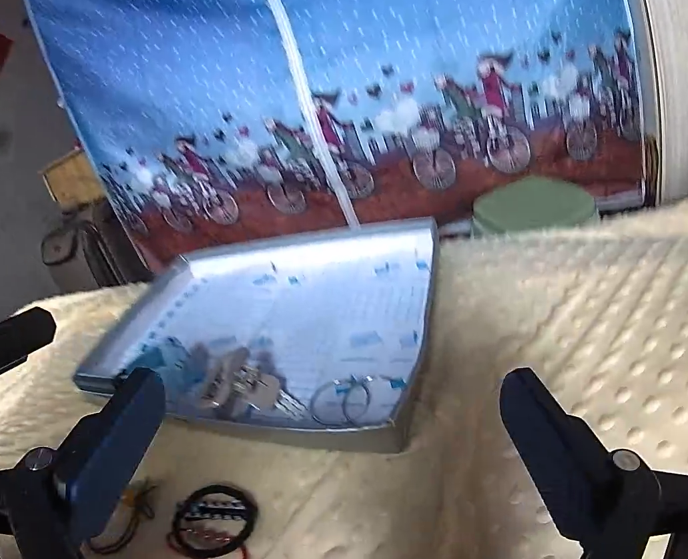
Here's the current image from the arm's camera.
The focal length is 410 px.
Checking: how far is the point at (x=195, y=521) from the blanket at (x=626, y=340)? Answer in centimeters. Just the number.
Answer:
31.2
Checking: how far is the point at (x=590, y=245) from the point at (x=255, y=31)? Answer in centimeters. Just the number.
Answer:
79.0
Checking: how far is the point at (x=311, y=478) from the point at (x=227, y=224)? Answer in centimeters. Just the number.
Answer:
93.6
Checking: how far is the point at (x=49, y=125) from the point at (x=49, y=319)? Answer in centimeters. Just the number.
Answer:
267.4
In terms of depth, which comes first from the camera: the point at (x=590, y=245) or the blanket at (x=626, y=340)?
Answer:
blanket at (x=626, y=340)
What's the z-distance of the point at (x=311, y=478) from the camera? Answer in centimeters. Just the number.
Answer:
24.2
